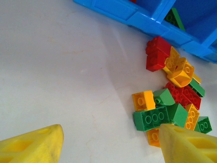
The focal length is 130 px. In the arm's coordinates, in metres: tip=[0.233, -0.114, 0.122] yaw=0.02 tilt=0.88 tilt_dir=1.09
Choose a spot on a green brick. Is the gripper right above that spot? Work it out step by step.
Green brick: at (174, 18)
Spot straight below the gripper: (72, 127)
Error right in the image ≈ 0.221 m
Error up in the image ≈ 0.245 m
Image right, in the arm's axes = (cos(yaw), sin(yaw)) = (cos(0.02), sin(0.02)) = (1.000, 0.020)
Image up, in the arm's axes = (-sin(yaw), cos(yaw)) = (-0.020, 1.000)
Move = error right · image right + error up · image up = 0.221 · (1.000, 0.020) + 0.245 · (-0.020, 1.000) = (0.216, 0.249) m
Goal = tip + move = (0.233, -0.114) + (0.216, 0.249) = (0.449, 0.135) m
Length of the move = √(0.216² + 0.249²) = 0.330 m
Lined up (within 0.02 m)? 0.330 ≥ 0.02, so no
